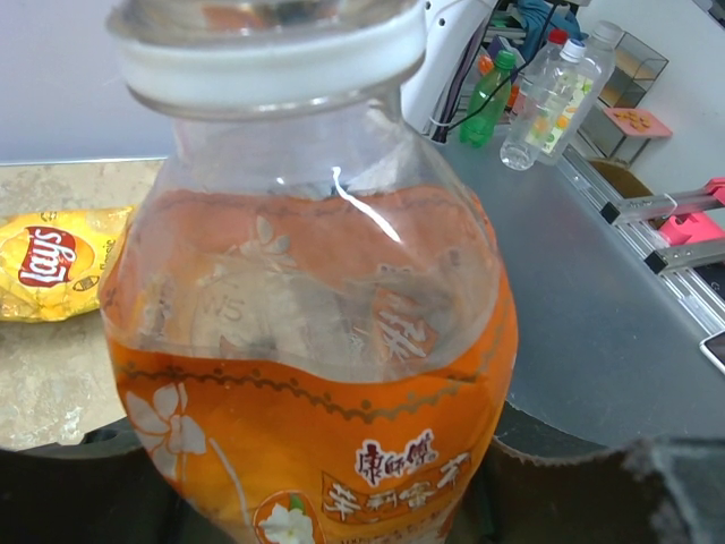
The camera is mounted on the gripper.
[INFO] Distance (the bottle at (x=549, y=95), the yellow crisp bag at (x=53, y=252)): 729 mm
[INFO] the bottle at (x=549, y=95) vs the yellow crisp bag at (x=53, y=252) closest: the yellow crisp bag
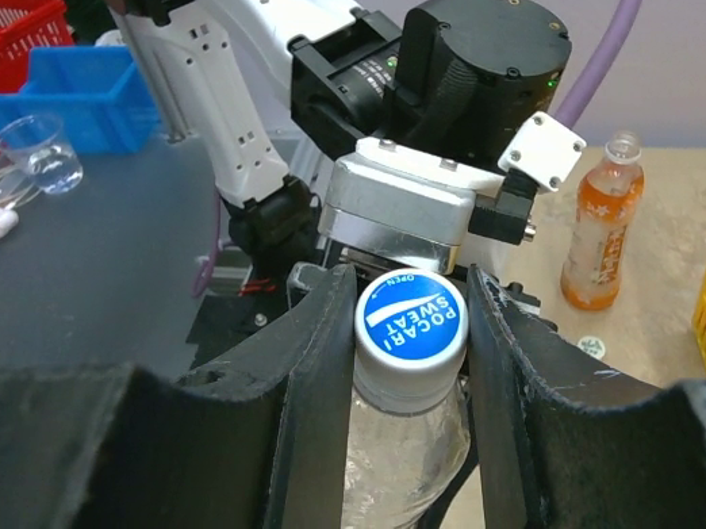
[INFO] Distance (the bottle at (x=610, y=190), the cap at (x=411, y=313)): 394 mm
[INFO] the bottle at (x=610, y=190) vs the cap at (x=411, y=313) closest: the cap
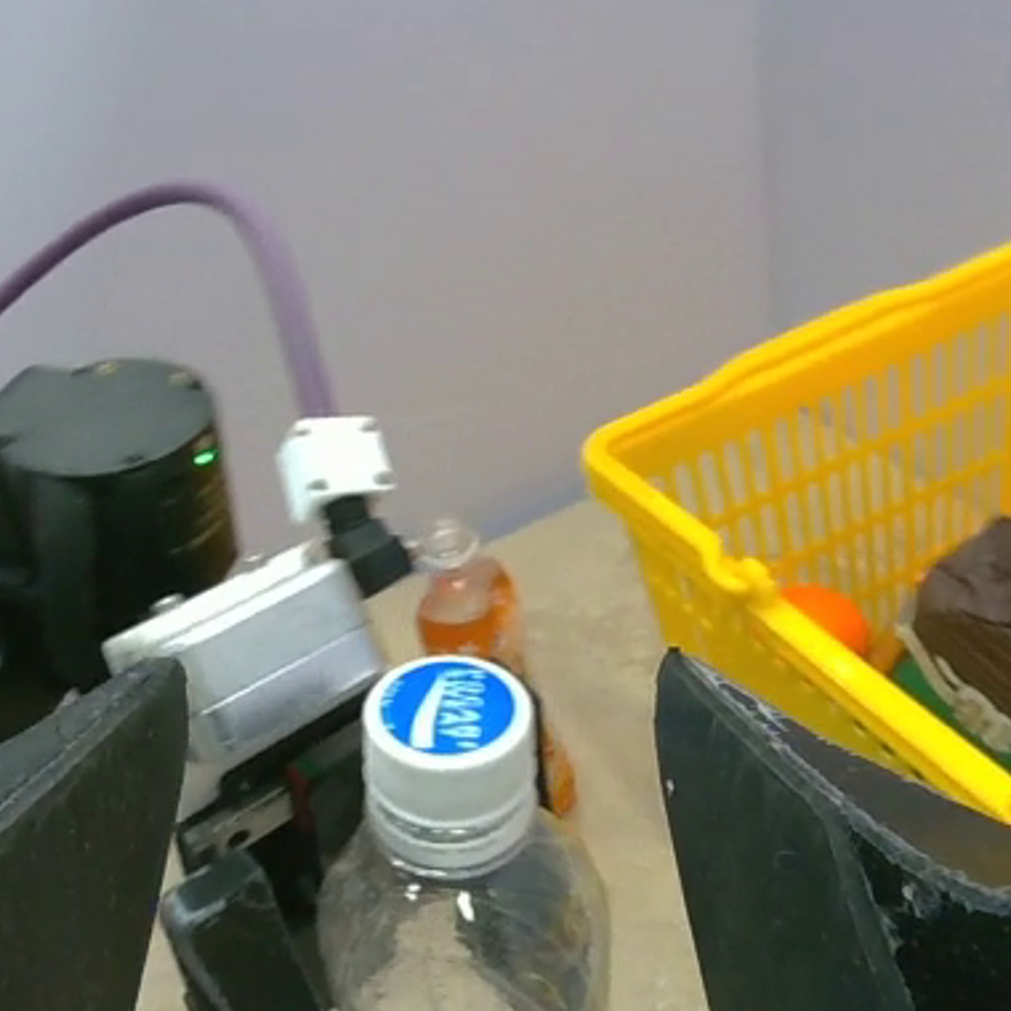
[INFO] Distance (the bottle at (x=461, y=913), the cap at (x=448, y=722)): 36 mm
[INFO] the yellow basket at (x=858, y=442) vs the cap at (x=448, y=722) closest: the cap
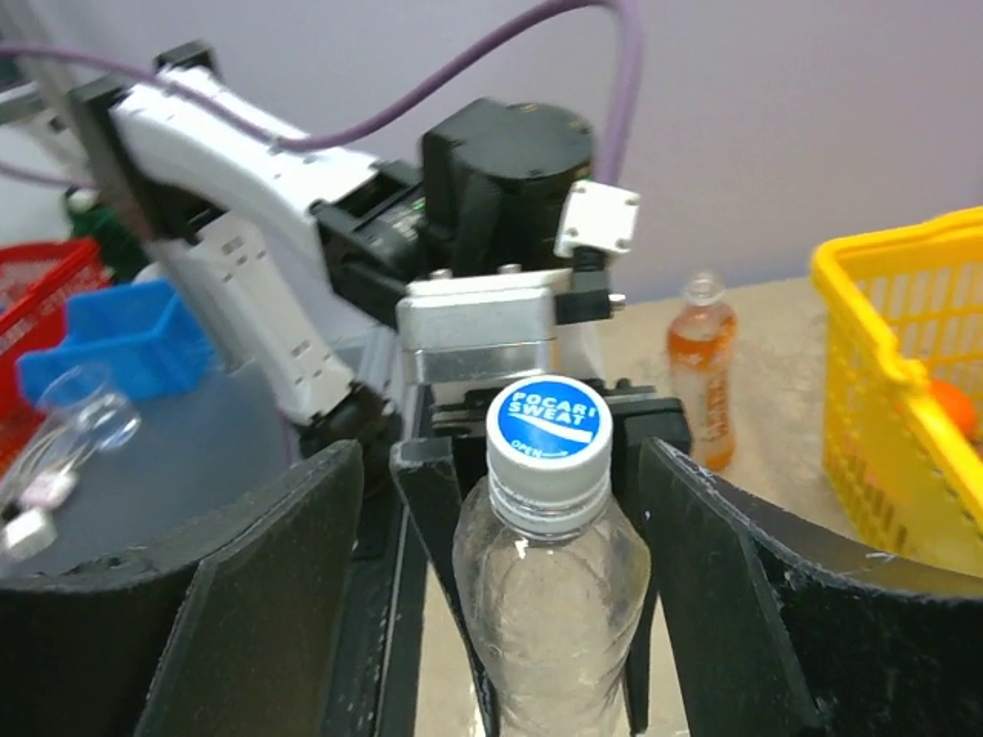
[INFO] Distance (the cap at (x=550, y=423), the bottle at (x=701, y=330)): 397 mm
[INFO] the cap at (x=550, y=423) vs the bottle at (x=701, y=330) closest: the cap
